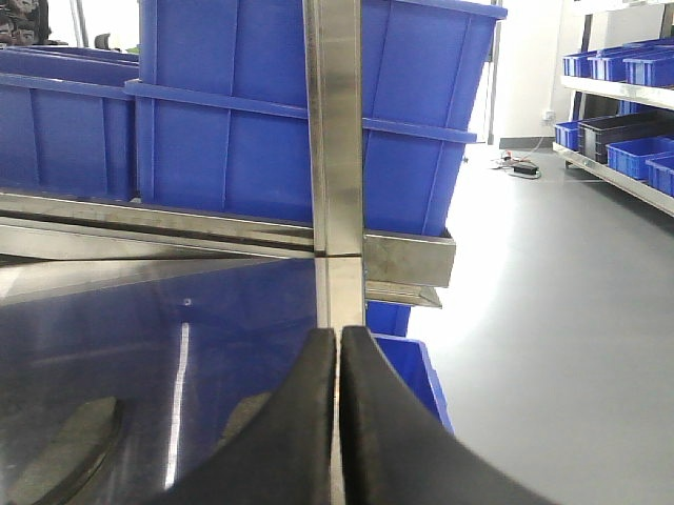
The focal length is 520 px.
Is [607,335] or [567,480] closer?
[567,480]

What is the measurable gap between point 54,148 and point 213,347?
47.5cm

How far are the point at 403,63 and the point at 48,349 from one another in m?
0.514

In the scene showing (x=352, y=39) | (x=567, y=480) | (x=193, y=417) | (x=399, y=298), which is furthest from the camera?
(x=567, y=480)

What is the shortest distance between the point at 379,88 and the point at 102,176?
421 mm

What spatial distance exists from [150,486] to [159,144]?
19.83 inches

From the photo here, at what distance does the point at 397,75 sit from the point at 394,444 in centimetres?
65.4

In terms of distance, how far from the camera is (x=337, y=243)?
25.87 inches

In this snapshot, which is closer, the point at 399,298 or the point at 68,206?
the point at 68,206

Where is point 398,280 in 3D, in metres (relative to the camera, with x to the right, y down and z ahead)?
(0.089, 0.062, 0.736)

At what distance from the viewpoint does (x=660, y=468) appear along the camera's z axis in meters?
1.611

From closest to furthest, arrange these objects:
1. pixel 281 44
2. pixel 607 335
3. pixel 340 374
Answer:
pixel 340 374
pixel 281 44
pixel 607 335

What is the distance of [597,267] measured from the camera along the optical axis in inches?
117.28

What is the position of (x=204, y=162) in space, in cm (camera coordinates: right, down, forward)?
(-18.2, -10.3, 72.0)

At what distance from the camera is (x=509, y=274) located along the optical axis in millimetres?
2947

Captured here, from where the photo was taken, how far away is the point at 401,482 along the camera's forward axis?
0.063m

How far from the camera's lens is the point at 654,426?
5.866 ft

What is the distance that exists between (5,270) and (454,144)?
594 millimetres

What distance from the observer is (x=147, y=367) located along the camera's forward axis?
16.88 inches

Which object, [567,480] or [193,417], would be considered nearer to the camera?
[193,417]

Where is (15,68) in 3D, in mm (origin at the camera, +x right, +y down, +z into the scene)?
(-528, -277, 859)

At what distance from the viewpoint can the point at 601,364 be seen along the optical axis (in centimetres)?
213.6

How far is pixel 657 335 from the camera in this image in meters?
2.331
